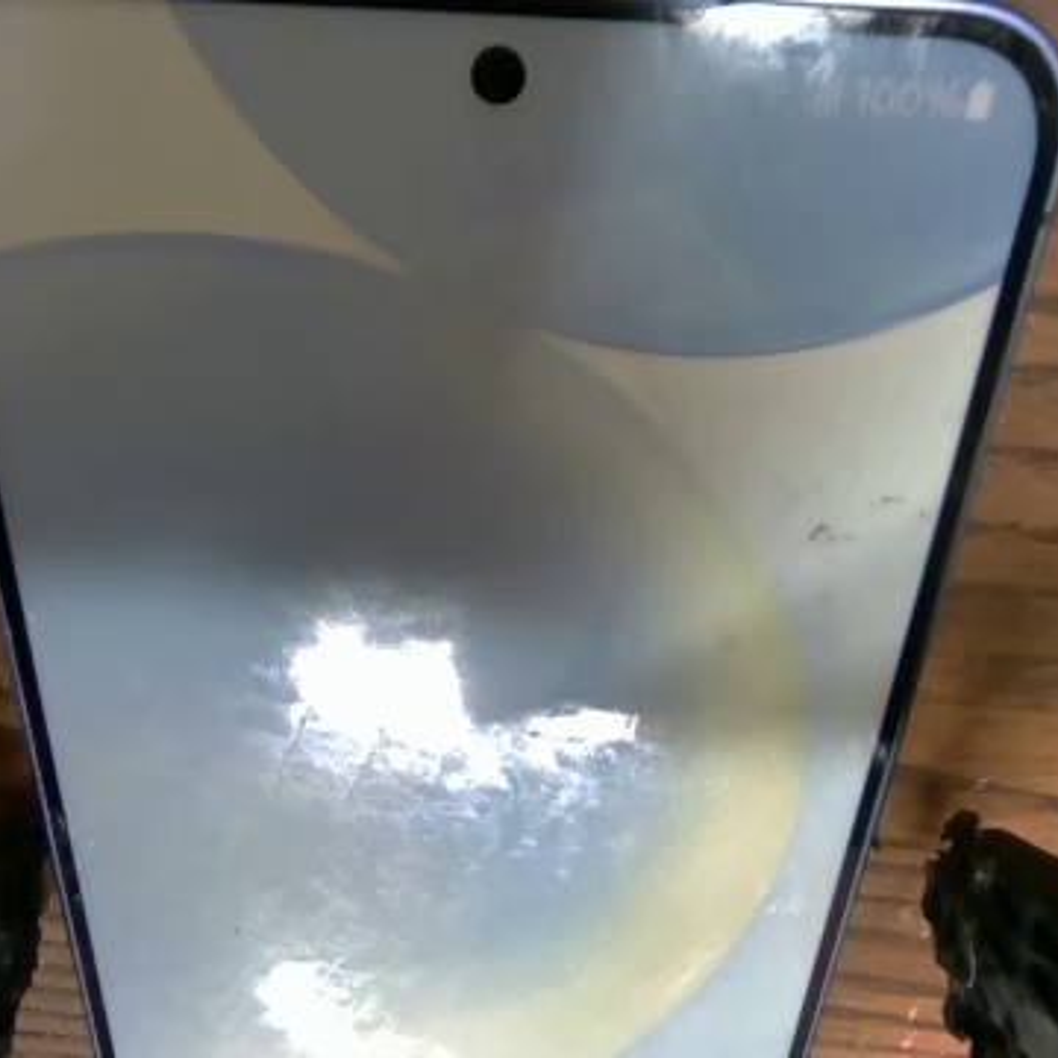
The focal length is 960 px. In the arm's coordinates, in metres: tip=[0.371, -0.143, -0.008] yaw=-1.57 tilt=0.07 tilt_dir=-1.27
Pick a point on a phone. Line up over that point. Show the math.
Phone: at (468, 530)
Where the gripper would land: (486, 868)
Gap right in the picture ~ -0.002 m
Gap up in the picture ~ 0.040 m
Picture right, in the arm's axes = (cos(yaw), sin(yaw)) = (cos(-1.57), sin(-1.57)) = (0.001, -1.000)
Picture up, in the arm's axes = (-sin(yaw), cos(yaw)) = (1.000, 0.001)
Move = gap right * picture right + gap up * picture up = -0.002 * (0.001, -1.000) + 0.040 * (1.000, 0.001) = (0.040, 0.002) m
Target = tip + move = (0.371, -0.143) + (0.040, 0.002) = (0.411, -0.141) m
Length of the move = sqrt(0.040**2 + 0.002**2) = 0.040 m
Lined up before the move (within 0.02 m)? 0.040 >= 0.02, so no
